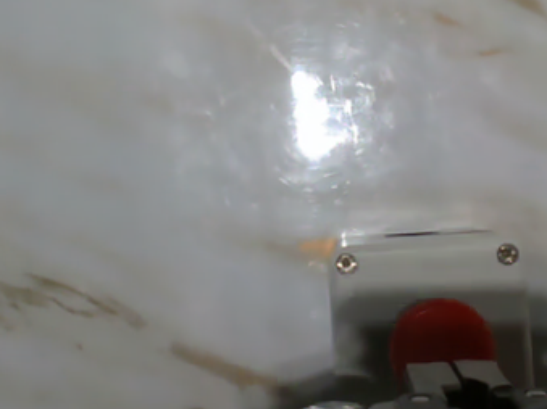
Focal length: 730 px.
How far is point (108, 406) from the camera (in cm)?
33.6
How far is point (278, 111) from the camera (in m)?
0.332
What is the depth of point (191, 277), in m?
0.334
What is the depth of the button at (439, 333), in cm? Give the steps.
Real span ~ 3.2 cm
Opposite edges: (390, 346), (485, 323)
Span in the image = sqrt((485 - 390)**2 + (346 - 323)**2) = 98 px
Depth = focal length * real span / span in the image = 730 * 3.2 / 98 = 23.8 cm
